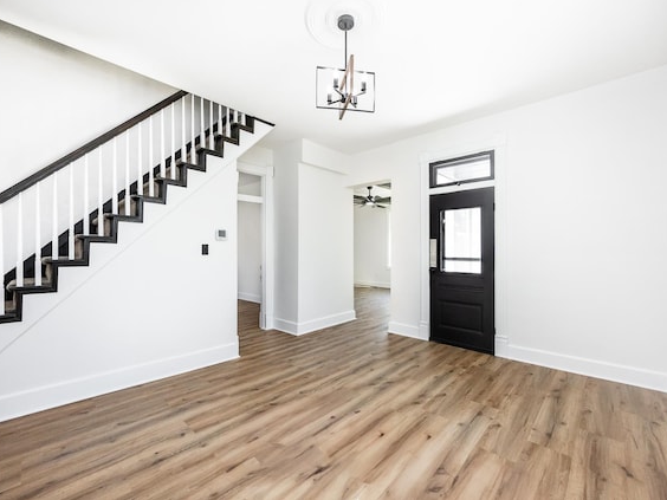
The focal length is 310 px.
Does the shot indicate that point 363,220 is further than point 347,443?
Yes

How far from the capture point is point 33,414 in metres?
2.57

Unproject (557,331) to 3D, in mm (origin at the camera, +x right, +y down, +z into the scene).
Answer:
(2501, 910, 3349)

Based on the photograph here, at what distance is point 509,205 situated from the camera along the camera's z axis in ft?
12.1

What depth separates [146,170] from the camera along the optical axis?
3709mm

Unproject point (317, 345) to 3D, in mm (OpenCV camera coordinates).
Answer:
(-213, 1328, 4263)

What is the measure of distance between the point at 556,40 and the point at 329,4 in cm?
186

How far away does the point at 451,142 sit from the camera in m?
4.20

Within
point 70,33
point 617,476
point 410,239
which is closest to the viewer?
point 617,476

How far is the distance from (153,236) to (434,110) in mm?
3533

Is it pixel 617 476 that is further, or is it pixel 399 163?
pixel 399 163

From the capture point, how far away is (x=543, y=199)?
3.46m

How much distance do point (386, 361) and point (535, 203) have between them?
8.36 feet

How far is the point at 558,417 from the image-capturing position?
7.84ft

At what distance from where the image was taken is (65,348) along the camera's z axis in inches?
108

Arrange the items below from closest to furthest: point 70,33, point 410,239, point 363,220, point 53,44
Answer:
point 70,33 → point 53,44 → point 410,239 → point 363,220

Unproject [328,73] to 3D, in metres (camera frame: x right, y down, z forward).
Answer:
(-0.05, -1.67, 2.90)

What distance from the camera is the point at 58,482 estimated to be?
1822 mm

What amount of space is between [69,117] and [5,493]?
10.8 ft

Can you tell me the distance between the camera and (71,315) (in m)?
2.77

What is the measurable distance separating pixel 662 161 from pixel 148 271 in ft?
16.8

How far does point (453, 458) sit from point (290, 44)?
10.8ft

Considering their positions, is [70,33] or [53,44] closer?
[70,33]
